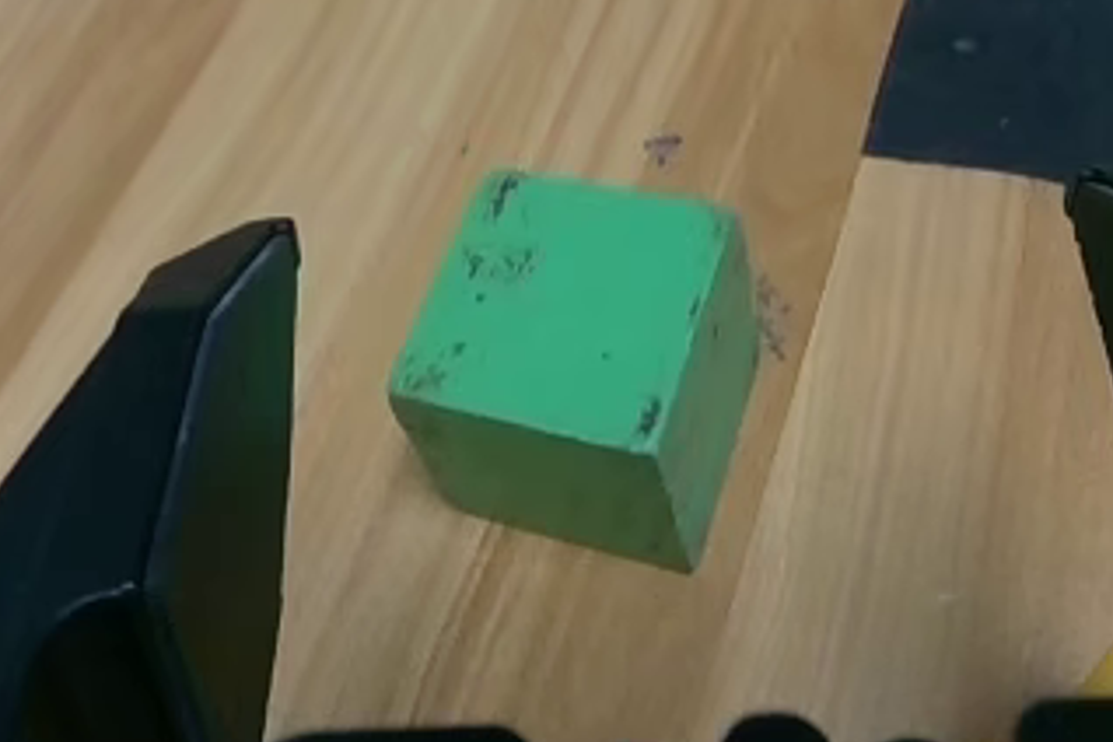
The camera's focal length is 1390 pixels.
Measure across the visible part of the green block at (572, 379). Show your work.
True size ≈ 5.5 cm
Edges: (529, 531), (627, 188)
Size in the image = √((627 − 529)² + (531 − 188)²) = 357 px
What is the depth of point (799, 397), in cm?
22.4
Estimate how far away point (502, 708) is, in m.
0.203
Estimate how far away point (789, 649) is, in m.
0.199
